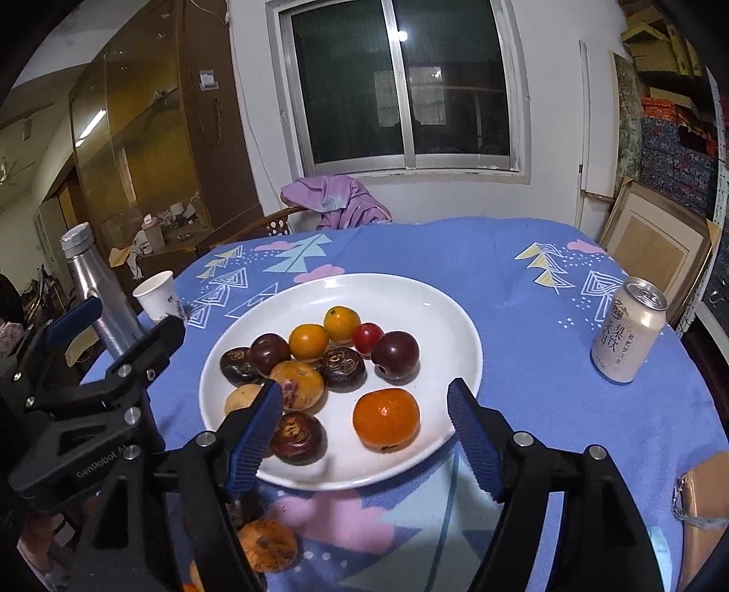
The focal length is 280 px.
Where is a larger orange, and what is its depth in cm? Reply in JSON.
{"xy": [386, 420], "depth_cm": 16.6}
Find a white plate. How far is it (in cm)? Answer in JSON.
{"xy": [428, 301], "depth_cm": 29.0}
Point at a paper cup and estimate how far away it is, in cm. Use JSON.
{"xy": [157, 294], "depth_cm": 31.2}
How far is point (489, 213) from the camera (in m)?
1.20
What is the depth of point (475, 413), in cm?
8.9
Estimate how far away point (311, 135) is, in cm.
127.9
